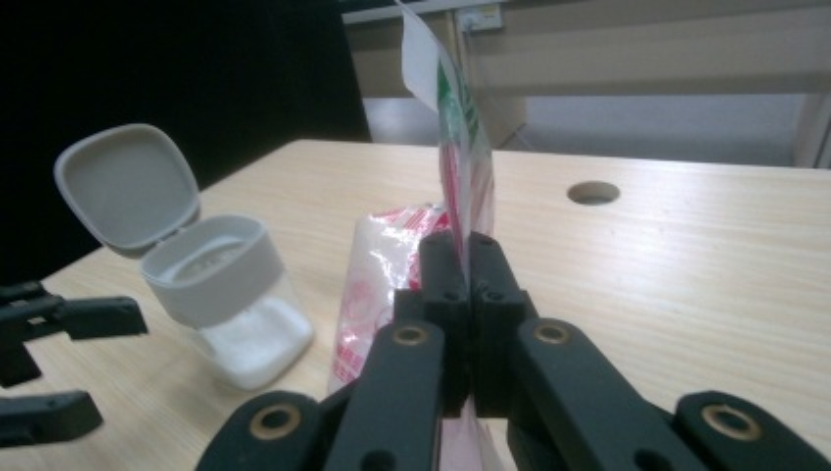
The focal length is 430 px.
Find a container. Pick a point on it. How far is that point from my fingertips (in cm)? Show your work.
Where the fingertips would meet: at (448, 260), depth: about 11.2 cm
Container: at (214, 275), depth: about 25.0 cm
Forward = object depth - fingertip depth = 25.0 - 11.2 = 13.8 cm
Right of the fingertips: about -12.7 cm
Down from the fingertips: about 1.7 cm
Straight-line distance = sqrt(forward^2 + right^2 + down^2) = sqrt(13.8^2 + (-12.7)^2 + 1.7^2) = 18.8 cm
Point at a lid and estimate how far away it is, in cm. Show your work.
Position in the image: (126, 181)
Edges: (96, 136), (164, 237)
Size in the image = sqrt((164 - 96)^2 + (237 - 136)^2) = 122 px
True size: about 7.6 cm
Depth = focal length * true size / size in the image = 430 * 7.6 / 122 = 26.8 cm
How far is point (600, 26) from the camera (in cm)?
140.4
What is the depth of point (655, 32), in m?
1.33
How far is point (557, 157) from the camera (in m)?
0.51
